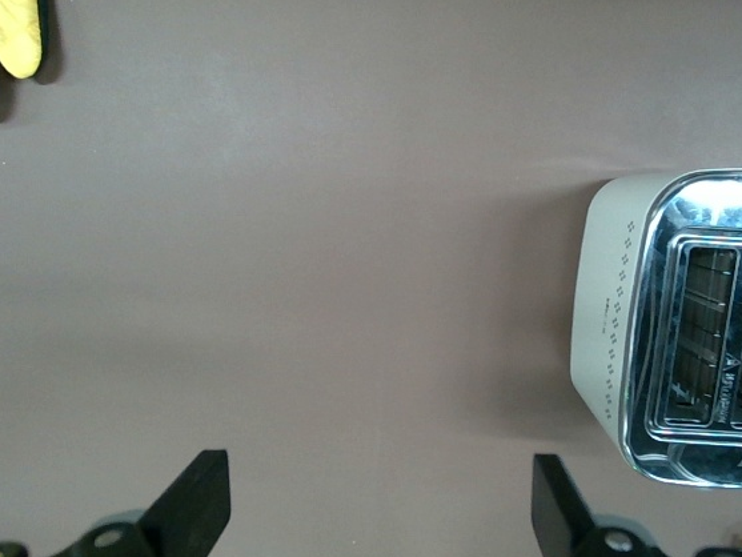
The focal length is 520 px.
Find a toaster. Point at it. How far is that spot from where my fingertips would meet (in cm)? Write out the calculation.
Where the fingertips would meet: at (385, 464), depth ≈ 16.4 cm
Toaster: at (706, 308), depth ≈ 40.6 cm
Ahead = object depth − fingertip depth = 40.6 − 16.4 = 24.2 cm
Right of the fingertips ≈ 23.9 cm
Down from the fingertips ≈ -3.5 cm
Straight-line distance = √(ahead² + right² + down²) = √(24.2² + 23.9² + (-3.5)²) = 34.2 cm
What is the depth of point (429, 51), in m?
0.53
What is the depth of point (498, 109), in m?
0.54
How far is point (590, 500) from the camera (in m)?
0.60
